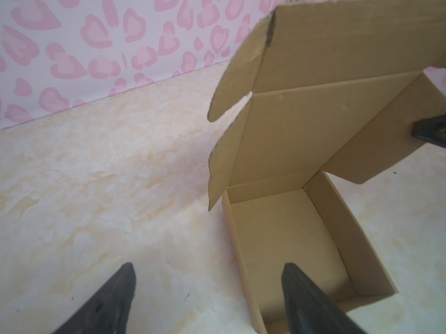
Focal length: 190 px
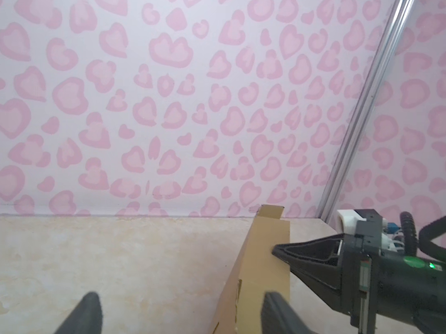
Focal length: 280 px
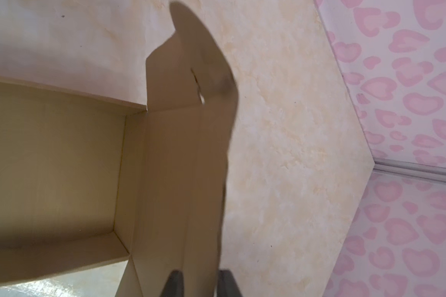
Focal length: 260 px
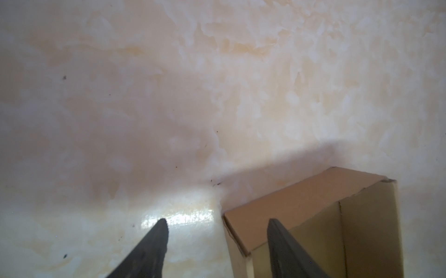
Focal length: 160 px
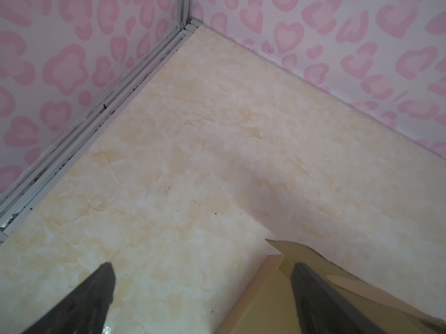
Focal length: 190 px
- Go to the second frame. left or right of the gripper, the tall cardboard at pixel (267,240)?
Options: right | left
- right
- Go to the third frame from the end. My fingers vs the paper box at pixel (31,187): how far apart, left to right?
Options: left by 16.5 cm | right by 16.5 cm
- left by 16.5 cm
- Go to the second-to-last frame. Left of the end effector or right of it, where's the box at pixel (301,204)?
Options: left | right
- right
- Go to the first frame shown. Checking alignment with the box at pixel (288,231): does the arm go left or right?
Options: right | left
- right
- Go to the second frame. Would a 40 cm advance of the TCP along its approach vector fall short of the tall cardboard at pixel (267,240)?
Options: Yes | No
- No
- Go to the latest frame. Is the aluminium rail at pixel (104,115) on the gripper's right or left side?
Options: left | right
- left
